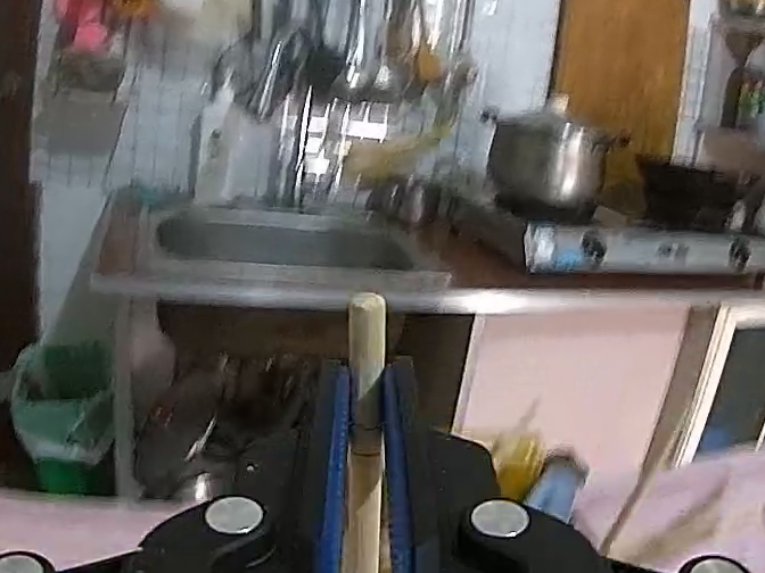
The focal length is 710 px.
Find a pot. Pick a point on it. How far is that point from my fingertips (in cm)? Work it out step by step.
Where the fingertips would meet: pixel (363, 393), depth: about 13.1 cm
Pot: pixel (544, 155), depth: about 132.1 cm
Forward = object depth - fingertip depth = 132.1 - 13.1 = 119.0 cm
Right of the fingertips: about 34.6 cm
Down from the fingertips: about -14.1 cm
Total distance = sqrt(forward^2 + right^2 + down^2) = sqrt(119.0^2 + 34.6^2 + (-14.1)^2) = 124.7 cm
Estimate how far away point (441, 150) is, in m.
1.654
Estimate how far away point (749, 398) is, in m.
1.442
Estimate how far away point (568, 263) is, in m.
1.246
